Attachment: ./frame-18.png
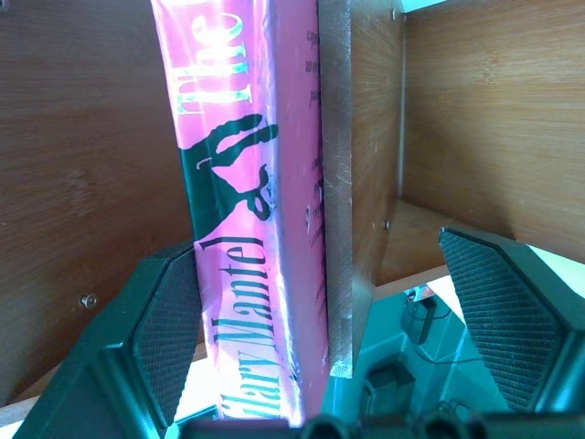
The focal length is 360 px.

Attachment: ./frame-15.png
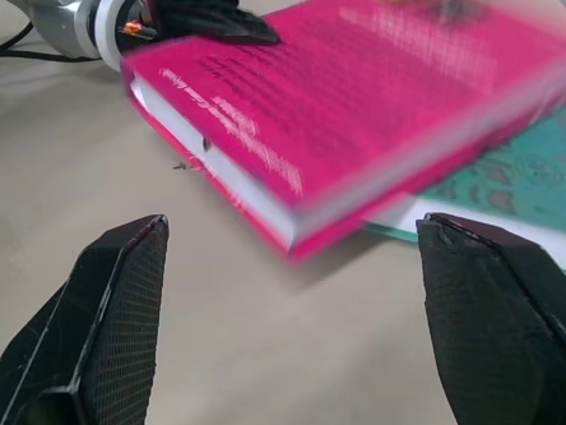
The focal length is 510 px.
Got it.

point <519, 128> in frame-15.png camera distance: 30.9 cm.
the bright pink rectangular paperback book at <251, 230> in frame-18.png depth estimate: 8.1 cm.
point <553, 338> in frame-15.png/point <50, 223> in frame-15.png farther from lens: Point <50, 223> in frame-15.png.
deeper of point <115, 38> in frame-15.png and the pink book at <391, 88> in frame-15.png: Point <115, 38> in frame-15.png.
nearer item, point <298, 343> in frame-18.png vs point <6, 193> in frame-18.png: Point <298, 343> in frame-18.png.
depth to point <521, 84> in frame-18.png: 24.0 cm.
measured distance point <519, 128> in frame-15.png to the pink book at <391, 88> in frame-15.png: 9.4 cm.
